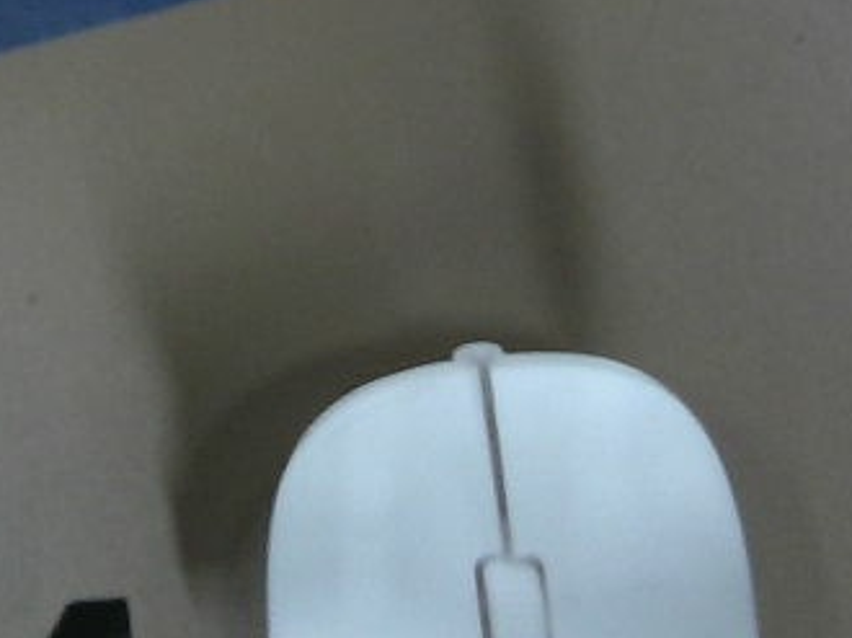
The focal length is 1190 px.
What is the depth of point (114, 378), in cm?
15.1
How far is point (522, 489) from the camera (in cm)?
13.8
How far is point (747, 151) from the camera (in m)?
0.149
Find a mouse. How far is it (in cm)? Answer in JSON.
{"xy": [512, 605], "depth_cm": 13.8}
